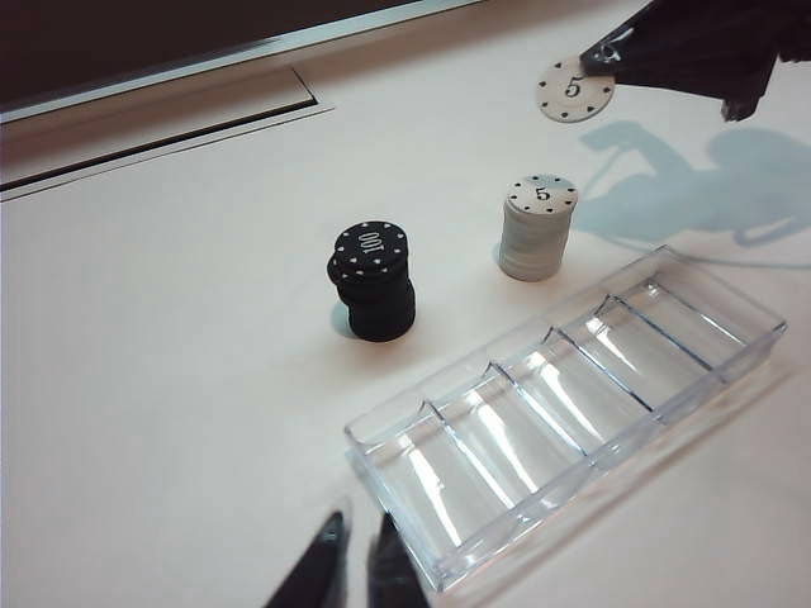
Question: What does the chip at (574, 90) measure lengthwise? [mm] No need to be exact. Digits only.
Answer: 36

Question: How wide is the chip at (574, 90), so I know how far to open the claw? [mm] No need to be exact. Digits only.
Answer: 25

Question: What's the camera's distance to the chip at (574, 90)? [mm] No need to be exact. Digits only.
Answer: 285

